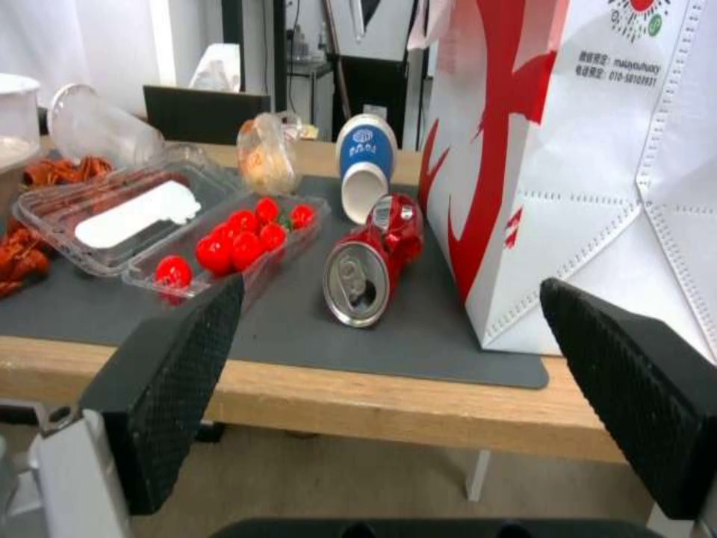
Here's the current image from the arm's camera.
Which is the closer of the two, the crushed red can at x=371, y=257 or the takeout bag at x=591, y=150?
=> takeout bag
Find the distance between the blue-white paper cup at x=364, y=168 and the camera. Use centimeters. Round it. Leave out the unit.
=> 44
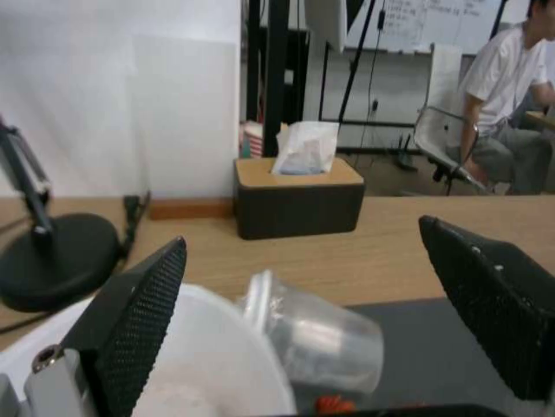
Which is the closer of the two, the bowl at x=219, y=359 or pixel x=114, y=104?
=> bowl at x=219, y=359
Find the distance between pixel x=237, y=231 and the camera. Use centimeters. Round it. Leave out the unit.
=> 51
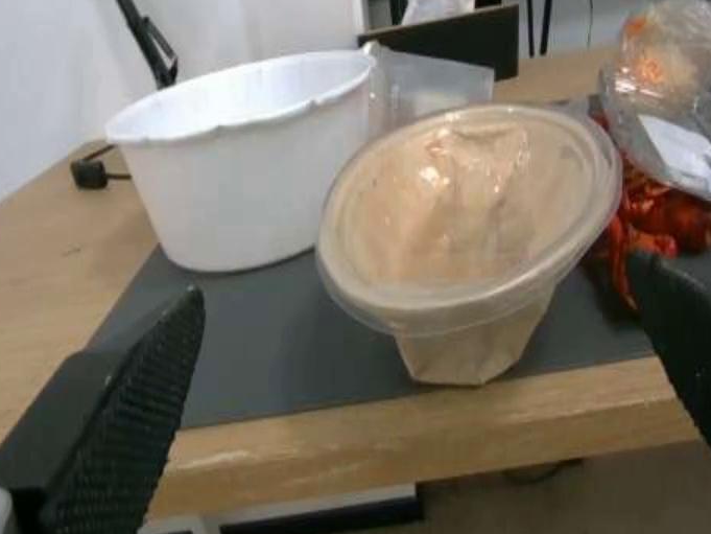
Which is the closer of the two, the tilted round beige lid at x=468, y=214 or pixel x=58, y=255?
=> tilted round beige lid at x=468, y=214
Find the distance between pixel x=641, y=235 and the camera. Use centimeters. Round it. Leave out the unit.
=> 29
